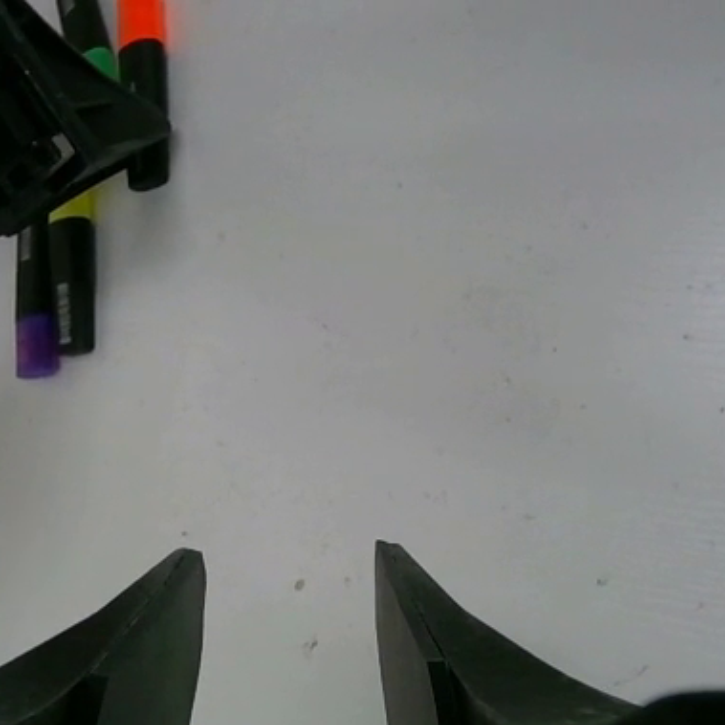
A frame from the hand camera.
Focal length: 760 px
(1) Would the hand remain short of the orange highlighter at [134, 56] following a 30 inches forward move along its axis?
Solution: No.
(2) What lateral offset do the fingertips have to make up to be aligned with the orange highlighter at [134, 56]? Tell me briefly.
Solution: Measured left/right from the fingertips, the orange highlighter at [134, 56] sits 3.4 inches left.
